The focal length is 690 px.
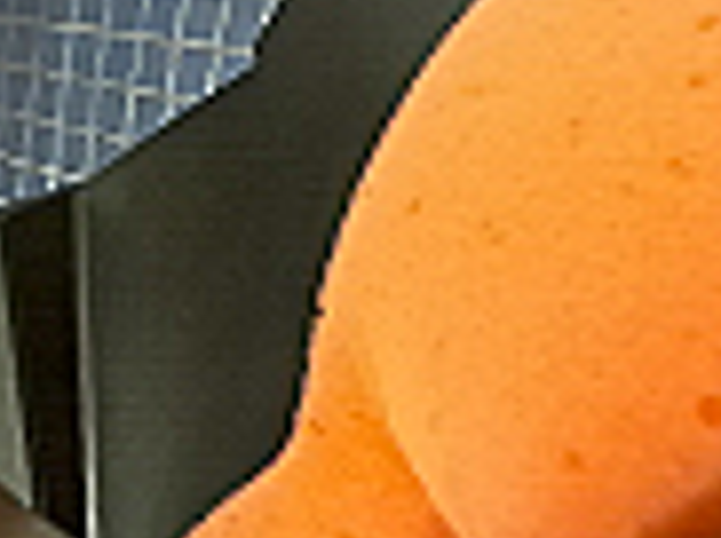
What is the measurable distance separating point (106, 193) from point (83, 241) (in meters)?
0.032

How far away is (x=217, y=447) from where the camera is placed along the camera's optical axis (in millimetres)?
321

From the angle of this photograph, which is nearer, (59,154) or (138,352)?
(138,352)

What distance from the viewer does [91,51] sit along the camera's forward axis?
0.730 meters

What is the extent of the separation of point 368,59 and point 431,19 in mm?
28

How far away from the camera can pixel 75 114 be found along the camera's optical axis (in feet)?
2.458

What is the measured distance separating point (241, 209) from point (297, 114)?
72mm

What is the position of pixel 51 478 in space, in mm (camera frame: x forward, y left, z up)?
(359, 154, -105)

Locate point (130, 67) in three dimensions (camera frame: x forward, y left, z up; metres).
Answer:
(0.703, 0.227, 0.202)

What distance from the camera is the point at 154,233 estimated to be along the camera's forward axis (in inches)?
14.35

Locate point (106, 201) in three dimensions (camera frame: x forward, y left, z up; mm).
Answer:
(395, 140, 38)

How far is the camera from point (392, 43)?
0.790 feet

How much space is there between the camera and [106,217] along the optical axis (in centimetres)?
39.3

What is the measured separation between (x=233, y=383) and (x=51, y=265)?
0.482 feet

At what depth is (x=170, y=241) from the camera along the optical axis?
356 millimetres

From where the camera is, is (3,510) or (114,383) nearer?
(3,510)

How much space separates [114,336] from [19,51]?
558 mm

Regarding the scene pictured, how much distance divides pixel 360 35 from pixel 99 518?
0.273 metres

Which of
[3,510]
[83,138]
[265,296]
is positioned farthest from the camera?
[83,138]

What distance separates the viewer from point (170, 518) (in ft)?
1.101

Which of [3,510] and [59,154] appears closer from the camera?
[3,510]

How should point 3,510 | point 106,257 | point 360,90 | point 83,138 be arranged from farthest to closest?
point 83,138, point 106,257, point 360,90, point 3,510

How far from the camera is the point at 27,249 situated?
38.9cm
